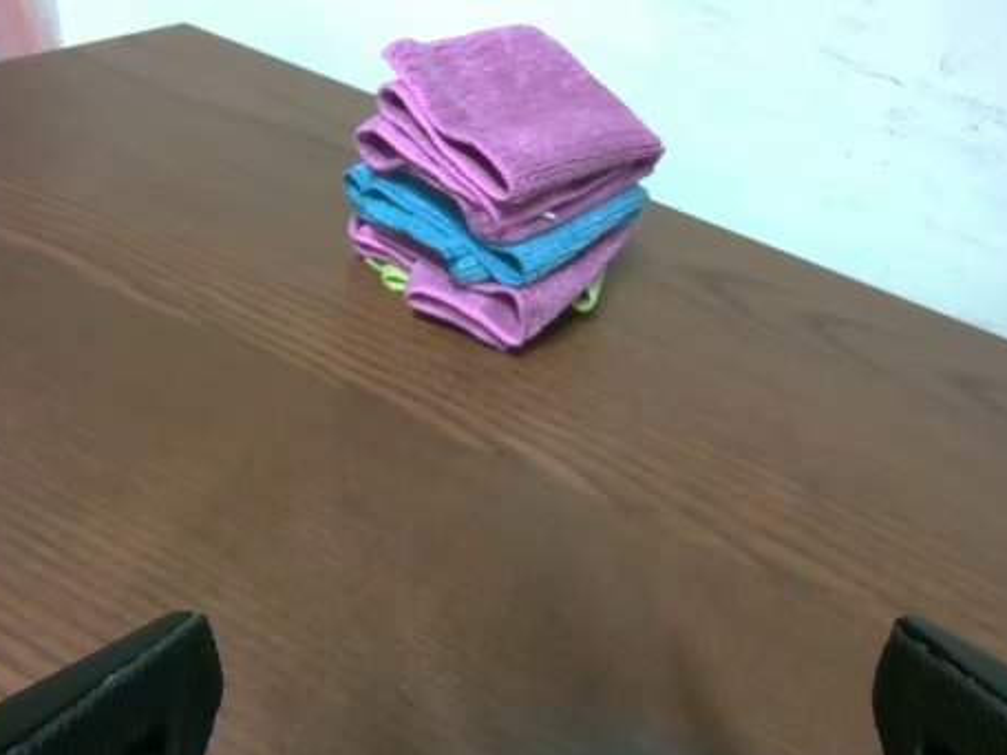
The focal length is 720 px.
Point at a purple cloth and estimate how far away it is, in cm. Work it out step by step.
Pixel: (500, 122)
Edges: (384, 51), (607, 199)
Apparent span = sqrt((607 - 384)^2 + (199 - 51)^2) = 268 px
Real span ≈ 13.7 cm
Distance from the camera = focal length * real span / apparent span = 720 * 13.7 / 268 = 36.8 cm
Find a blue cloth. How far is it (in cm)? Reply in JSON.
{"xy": [396, 201], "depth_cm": 36.4}
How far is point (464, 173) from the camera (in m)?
0.33
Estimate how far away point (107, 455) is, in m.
0.28
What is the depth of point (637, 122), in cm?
41.3
